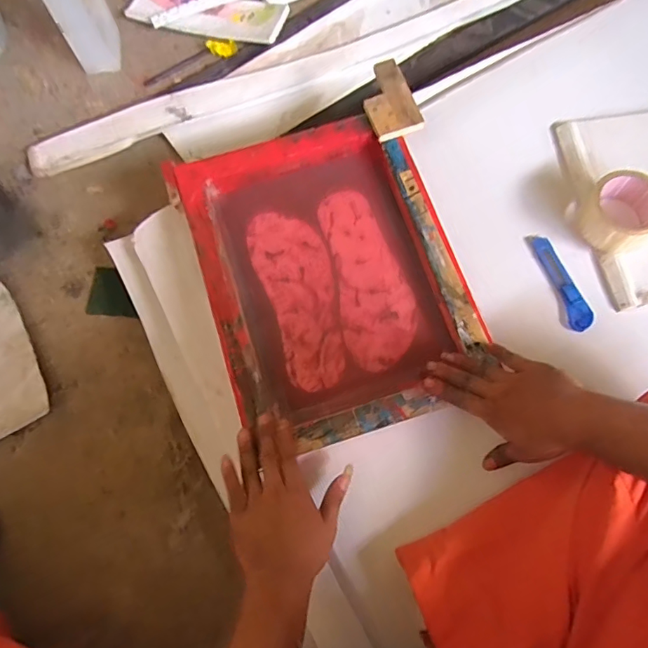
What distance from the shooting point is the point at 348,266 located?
656 millimetres

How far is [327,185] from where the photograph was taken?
696 millimetres

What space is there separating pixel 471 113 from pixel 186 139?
43.6 centimetres

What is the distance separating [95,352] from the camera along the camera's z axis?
0.698 m

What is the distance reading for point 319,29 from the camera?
0.867 m

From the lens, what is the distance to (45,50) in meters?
0.850

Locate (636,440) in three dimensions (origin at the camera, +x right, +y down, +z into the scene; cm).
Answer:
(25.5, 9.5, 39.8)

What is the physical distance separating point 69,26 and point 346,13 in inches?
17.60

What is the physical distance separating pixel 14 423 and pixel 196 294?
0.978 feet

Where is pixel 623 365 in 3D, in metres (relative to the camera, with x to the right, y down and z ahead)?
(0.380, 0.053, 0.621)

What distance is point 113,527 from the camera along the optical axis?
613mm

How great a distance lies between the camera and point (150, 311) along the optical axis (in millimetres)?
671

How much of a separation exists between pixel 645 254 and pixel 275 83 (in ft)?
1.995

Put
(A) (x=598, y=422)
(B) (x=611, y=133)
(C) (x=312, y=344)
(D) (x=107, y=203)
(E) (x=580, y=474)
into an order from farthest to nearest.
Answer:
(D) (x=107, y=203), (B) (x=611, y=133), (C) (x=312, y=344), (E) (x=580, y=474), (A) (x=598, y=422)

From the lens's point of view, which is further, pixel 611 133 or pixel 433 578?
pixel 611 133

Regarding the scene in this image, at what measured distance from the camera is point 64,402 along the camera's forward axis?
67.4 centimetres

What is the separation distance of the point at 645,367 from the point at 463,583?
1.193 feet

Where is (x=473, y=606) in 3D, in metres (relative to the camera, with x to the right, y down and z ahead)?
(0.146, 0.278, 0.475)

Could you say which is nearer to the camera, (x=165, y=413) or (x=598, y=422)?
(x=598, y=422)

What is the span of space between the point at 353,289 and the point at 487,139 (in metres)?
0.294

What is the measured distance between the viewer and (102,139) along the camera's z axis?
2.585 feet

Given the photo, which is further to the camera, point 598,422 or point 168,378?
point 168,378

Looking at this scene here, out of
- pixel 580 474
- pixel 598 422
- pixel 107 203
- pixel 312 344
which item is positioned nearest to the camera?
pixel 598 422
